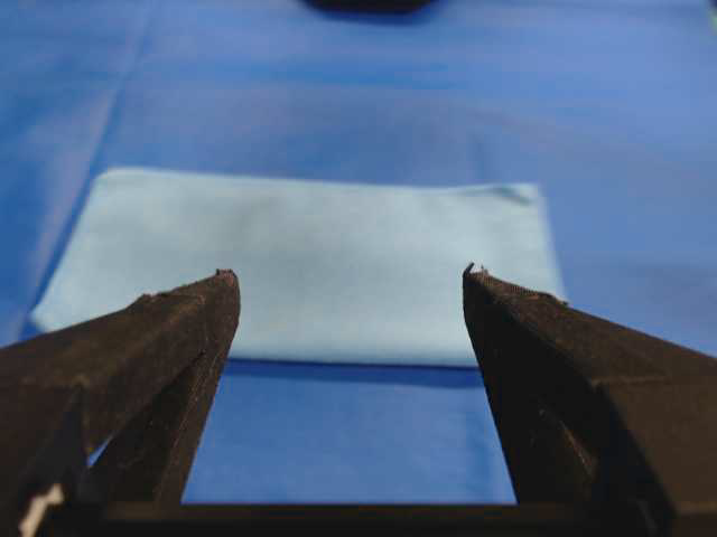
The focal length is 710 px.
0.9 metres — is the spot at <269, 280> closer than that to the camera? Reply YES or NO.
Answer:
YES
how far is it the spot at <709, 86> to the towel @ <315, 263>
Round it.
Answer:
about 0.37 metres
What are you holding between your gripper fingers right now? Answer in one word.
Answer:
Nothing
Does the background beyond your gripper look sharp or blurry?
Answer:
Somewhat blurry
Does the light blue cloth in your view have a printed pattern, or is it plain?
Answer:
The light blue cloth is plain, with no printed pattern.
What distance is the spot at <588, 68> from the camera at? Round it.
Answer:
about 0.58 metres
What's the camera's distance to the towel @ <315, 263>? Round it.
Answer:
about 0.41 metres
